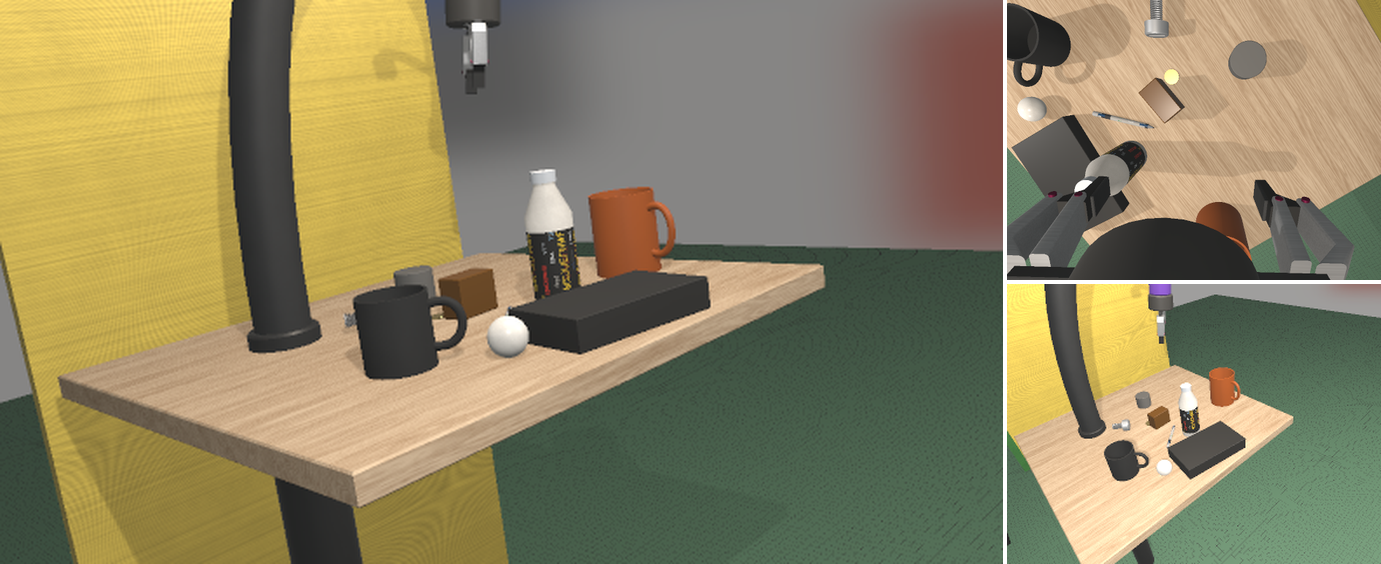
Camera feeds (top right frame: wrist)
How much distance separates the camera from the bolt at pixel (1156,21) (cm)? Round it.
The bolt at pixel (1156,21) sits about 37 cm away.
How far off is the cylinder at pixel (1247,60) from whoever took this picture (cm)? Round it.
Maybe 37 cm.
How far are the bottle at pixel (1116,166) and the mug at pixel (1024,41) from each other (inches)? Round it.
Roughly 11 in in a straight line.
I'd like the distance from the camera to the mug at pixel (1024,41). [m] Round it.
The mug at pixel (1024,41) sits about 0.42 m away.
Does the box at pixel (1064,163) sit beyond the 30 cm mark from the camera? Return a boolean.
true
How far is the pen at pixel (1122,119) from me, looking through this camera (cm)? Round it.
The depth is 43 cm.
